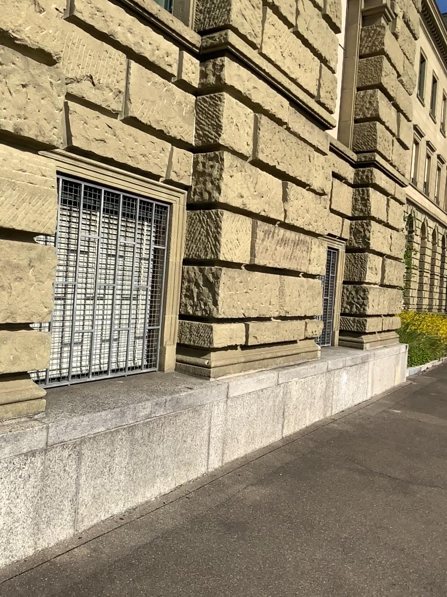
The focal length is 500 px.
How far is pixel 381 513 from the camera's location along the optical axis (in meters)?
3.66

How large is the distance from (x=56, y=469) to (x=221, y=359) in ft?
6.55

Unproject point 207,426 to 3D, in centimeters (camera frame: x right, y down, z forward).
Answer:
(-13, 112, 414)

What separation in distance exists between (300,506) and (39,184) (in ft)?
9.26

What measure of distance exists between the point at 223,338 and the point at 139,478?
152 centimetres

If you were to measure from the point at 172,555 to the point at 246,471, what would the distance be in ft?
4.69

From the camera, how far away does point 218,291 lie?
4500 mm

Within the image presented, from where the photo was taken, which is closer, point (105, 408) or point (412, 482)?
point (105, 408)

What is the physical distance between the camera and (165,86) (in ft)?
13.6

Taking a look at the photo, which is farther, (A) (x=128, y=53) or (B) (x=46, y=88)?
(A) (x=128, y=53)

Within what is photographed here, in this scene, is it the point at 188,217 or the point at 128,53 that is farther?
the point at 188,217

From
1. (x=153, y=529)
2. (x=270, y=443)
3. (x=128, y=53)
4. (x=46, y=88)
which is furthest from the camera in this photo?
(x=270, y=443)

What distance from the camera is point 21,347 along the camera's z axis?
2.75m

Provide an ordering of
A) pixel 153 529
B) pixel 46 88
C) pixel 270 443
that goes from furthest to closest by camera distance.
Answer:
pixel 270 443
pixel 153 529
pixel 46 88

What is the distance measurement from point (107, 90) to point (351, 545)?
353 cm

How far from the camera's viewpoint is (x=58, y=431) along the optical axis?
2.86 metres

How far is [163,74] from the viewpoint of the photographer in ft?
13.5

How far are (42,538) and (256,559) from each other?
48.5 inches

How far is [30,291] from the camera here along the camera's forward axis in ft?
9.06

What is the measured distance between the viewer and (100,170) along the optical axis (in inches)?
145

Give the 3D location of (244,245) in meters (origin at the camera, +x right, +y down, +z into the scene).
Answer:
(0.21, -0.44, 4.68)

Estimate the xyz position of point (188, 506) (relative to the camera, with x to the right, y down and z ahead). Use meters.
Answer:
(-0.24, 1.50, 3.47)

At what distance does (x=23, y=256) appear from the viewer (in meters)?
2.71
